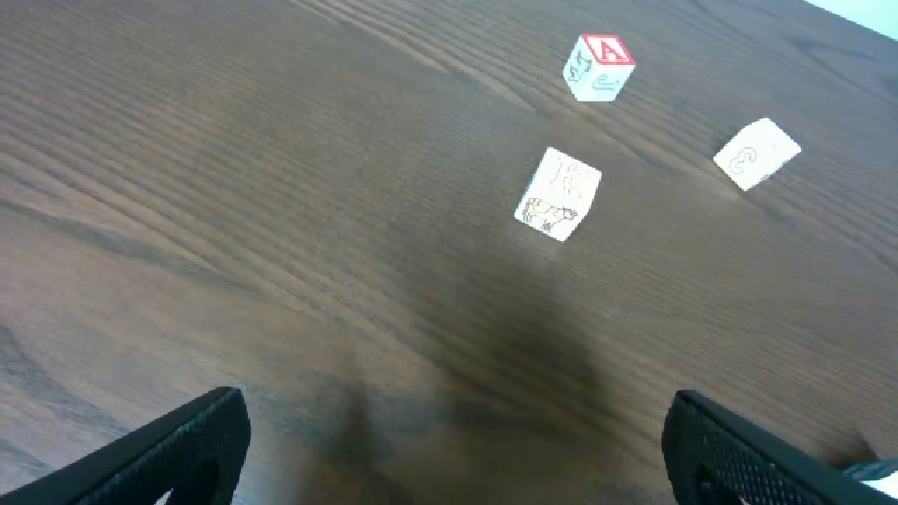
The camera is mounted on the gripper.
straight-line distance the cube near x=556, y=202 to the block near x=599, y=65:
11.8 cm
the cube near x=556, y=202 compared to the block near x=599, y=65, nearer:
the cube
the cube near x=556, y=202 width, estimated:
3.1 cm
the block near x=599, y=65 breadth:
3.9 cm
